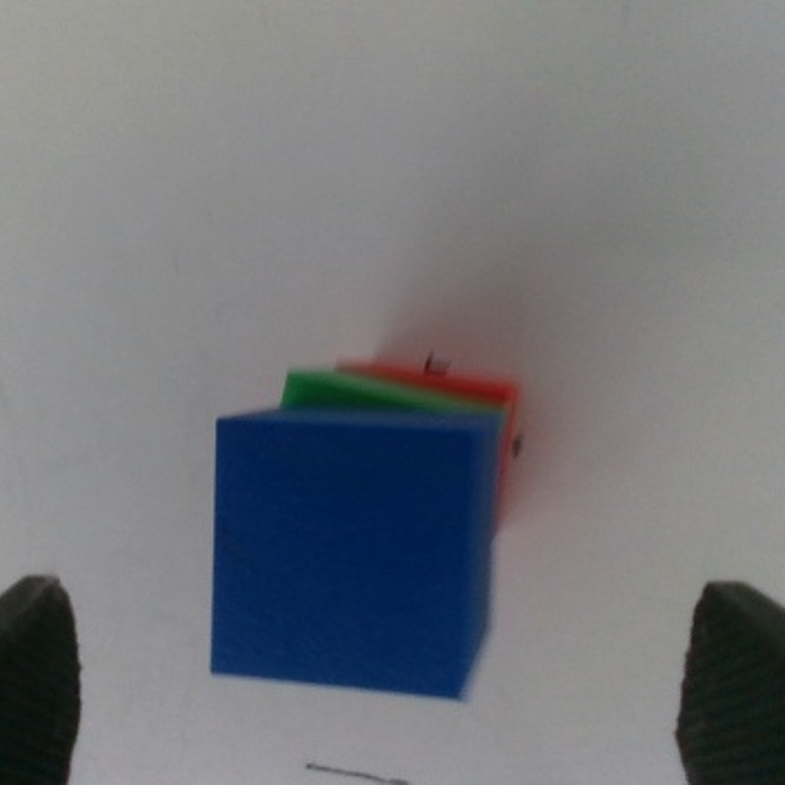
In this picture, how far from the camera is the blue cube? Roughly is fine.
20 cm
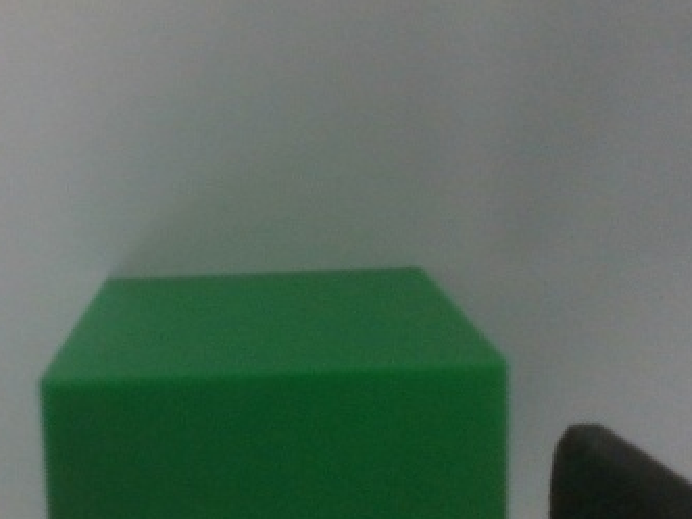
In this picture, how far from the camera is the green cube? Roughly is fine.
11 cm
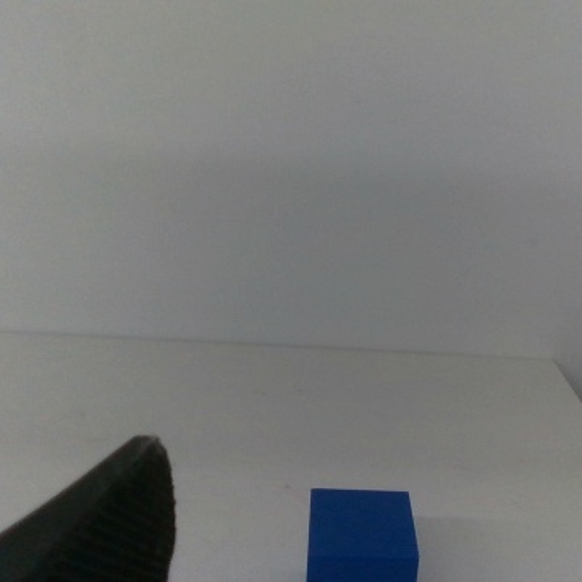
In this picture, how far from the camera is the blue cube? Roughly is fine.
33 cm
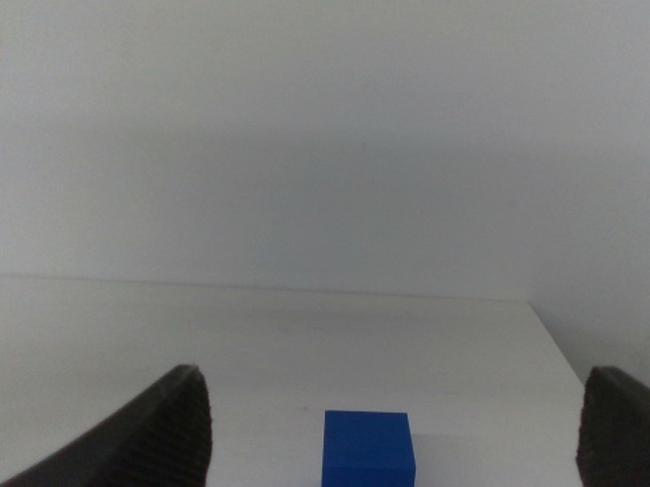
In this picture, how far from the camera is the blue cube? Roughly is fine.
33 cm
